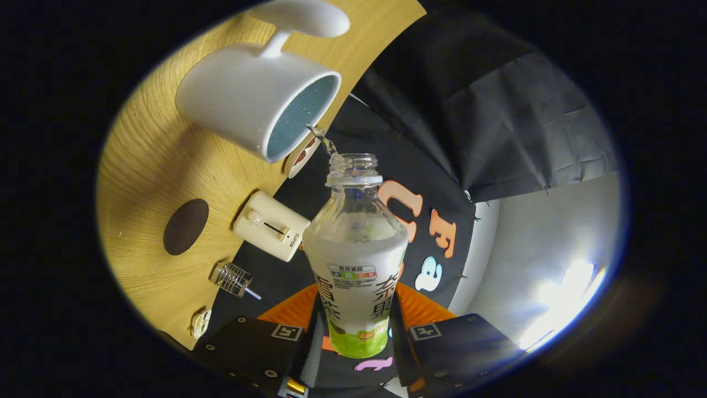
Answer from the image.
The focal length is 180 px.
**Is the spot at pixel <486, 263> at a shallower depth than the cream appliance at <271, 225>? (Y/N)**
N

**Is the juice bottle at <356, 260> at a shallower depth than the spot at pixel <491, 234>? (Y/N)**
Y

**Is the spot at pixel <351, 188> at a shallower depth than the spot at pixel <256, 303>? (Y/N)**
Y

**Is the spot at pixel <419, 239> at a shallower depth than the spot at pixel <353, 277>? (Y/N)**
N

